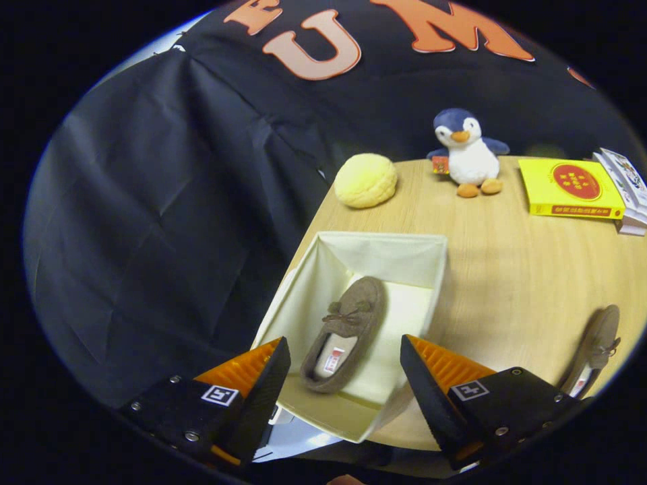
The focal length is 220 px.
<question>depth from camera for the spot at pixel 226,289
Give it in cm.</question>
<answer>74 cm</answer>
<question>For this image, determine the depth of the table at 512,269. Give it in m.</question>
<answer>0.27 m</answer>
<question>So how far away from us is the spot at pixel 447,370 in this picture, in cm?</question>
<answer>8 cm</answer>
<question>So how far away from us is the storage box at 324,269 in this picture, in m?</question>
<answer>0.33 m</answer>
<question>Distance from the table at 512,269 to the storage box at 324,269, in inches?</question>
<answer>13 in</answer>
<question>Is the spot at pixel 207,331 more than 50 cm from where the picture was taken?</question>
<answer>Yes</answer>
